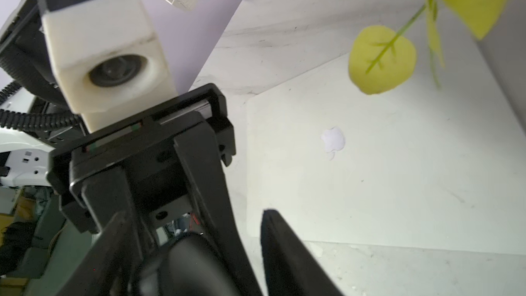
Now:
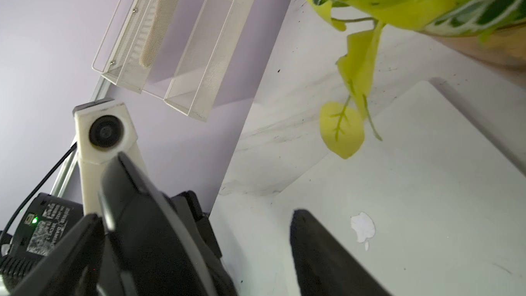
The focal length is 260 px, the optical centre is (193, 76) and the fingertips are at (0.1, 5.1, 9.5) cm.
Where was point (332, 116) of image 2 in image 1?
[373, 45]
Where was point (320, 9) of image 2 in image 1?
out of view
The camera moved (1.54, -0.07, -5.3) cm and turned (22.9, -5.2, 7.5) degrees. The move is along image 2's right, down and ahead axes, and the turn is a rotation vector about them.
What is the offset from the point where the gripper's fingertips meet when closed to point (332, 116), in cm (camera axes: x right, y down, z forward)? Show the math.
Same point in image 1: (373, 45)
Lens distortion: small
With the camera's turn undone = (373, 45) rotated by (-22.9, 5.2, -7.5) degrees = (414, 125)
Shift in x = 414 - 332 = 82 px
Pixels from centre = 414 - 193 = 221 px
Depth = (focal length * move right - pixels from centre * move ahead) / shift = (260 * 1.54 - 221 * (-5.3)) / 82 = (400.4 - (-1171.3)) / 82 = 1571.7 / 82 = 19.2 cm
Right of the camera ~ 10.3 cm
Down from the camera ~ 2.7 cm
Offset = (right, down, depth) - fingertips = (10.3, 2.7, 19.2) - (0.1, 5.1, 9.5) = (10.2, -2.4, 9.7) cm
If I closed now, would that point be between the fingertips? no
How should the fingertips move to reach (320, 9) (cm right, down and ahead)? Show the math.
Same point in image 1: out of view, so can't triangulate
Estimated depth ~ 17.8 cm
Right of the camera ~ 8.7 cm
Down from the camera ~ -4.3 cm
Offset = (right, down, depth) - fingertips = (8.7, -4.3, 17.8) - (0.1, 5.1, 9.5) = (8.6, -9.4, 8.3) cm
If I closed now, would that point be between the fingertips? no
